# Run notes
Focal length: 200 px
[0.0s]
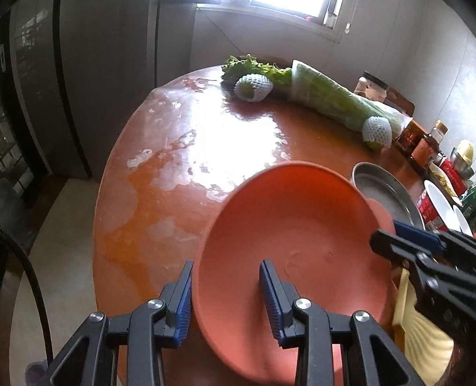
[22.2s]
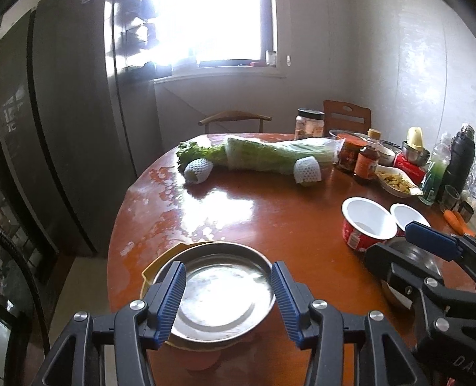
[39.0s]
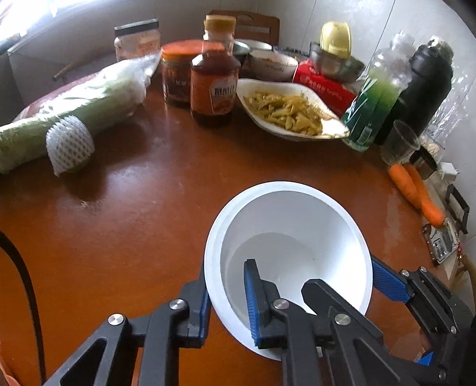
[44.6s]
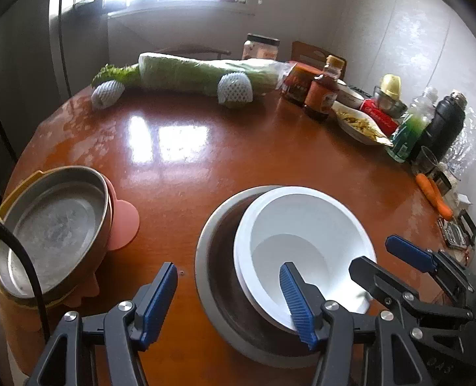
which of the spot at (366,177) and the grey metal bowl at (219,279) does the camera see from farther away The spot at (366,177).
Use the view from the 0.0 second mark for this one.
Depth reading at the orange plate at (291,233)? 5.6 in.
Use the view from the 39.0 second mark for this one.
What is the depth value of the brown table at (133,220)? 6.8 in.
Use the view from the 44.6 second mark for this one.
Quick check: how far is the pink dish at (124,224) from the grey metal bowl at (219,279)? 3.5 in.
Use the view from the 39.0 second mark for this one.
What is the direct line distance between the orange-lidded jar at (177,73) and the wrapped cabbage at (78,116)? 5.8 in.
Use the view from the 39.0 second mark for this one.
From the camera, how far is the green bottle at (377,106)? 9.1 in.
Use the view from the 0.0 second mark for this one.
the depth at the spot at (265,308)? 4.3 in.
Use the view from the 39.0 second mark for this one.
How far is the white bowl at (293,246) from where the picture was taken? 6.1 in.
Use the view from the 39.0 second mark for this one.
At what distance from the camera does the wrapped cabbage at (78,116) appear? 6.9 in.
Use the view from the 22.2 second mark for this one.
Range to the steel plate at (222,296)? 7.8 in.
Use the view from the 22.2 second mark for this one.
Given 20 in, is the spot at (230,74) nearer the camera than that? No.
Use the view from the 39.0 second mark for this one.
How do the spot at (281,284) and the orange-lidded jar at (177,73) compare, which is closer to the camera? The spot at (281,284).
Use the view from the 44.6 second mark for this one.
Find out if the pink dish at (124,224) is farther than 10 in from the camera No.
